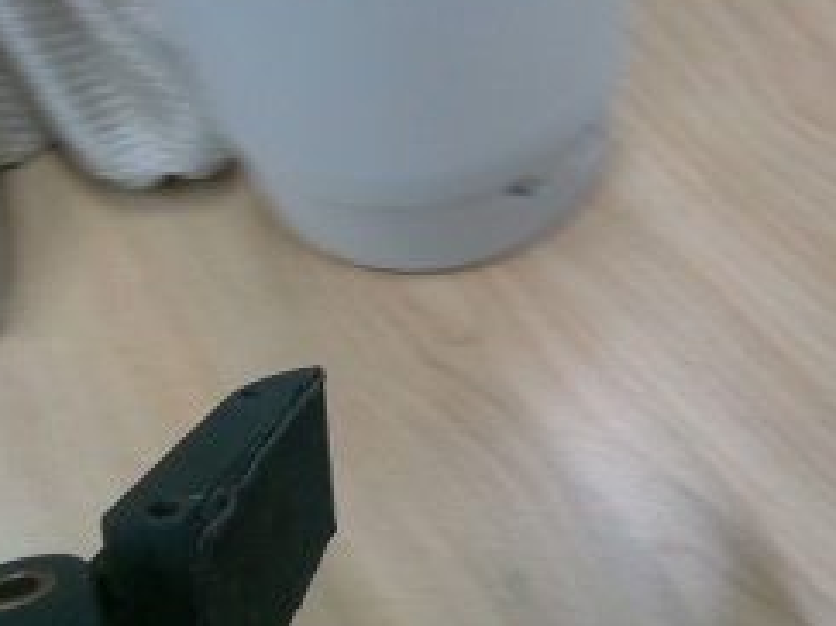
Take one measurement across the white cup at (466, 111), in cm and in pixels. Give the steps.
Real span ≈ 7.2 cm
Edges: (215, 111), (607, 111)
Apparent span = 607 - 215 = 392 px
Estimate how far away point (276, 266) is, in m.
0.16
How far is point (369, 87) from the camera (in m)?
0.11
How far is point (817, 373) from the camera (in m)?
0.14
